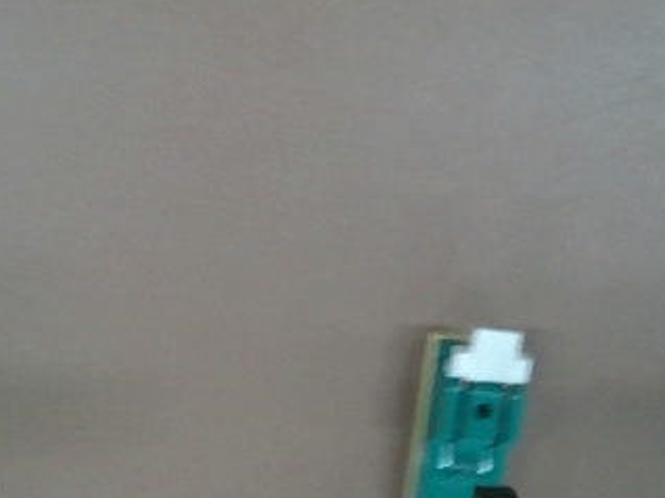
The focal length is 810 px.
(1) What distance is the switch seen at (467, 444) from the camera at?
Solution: approx. 43.2 cm
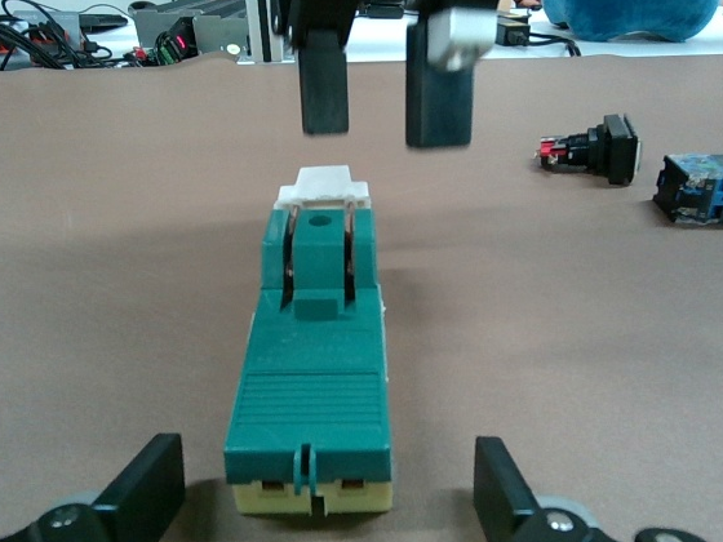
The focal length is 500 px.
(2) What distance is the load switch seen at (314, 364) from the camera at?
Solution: approx. 15.0 cm
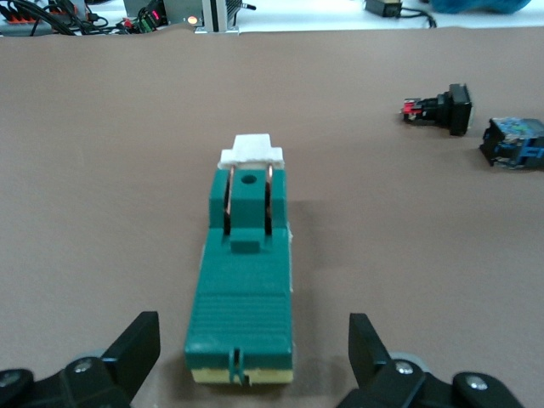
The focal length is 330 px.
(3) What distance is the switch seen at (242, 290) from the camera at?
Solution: approx. 14.8 cm
